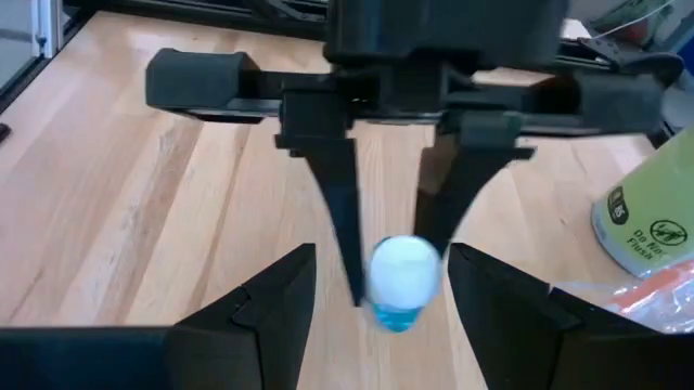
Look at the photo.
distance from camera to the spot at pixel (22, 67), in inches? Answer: 14.5 in
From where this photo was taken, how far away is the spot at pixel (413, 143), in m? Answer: 0.382 m
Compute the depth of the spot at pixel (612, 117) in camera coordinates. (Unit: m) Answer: 0.120 m
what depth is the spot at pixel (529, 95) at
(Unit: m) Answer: 0.141 m
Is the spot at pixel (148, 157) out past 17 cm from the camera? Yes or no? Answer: Yes
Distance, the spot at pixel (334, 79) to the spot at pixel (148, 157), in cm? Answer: 26.5 cm
